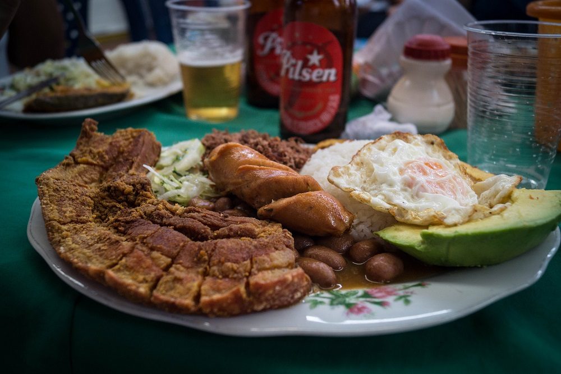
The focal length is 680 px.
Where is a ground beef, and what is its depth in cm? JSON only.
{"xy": [264, 146], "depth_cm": 47.8}
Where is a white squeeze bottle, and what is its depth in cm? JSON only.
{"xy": [424, 86], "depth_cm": 59.0}
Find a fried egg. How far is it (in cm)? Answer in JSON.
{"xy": [418, 181], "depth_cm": 41.6}
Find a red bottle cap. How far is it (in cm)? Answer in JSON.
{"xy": [427, 48], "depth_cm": 57.5}
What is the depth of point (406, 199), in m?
0.411
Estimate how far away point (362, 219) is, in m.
0.434
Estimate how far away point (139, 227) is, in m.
0.388
